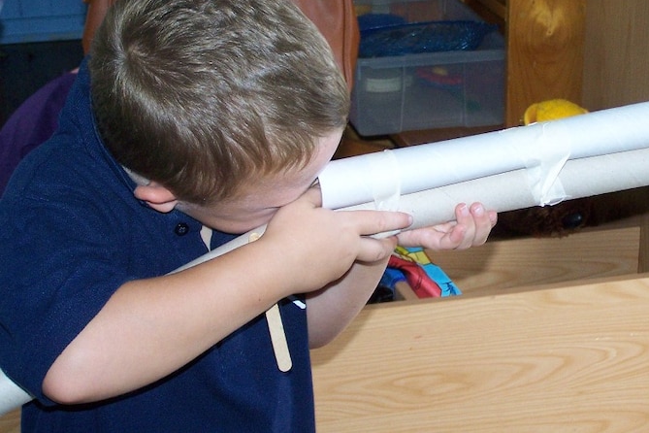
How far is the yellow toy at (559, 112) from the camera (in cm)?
247.4
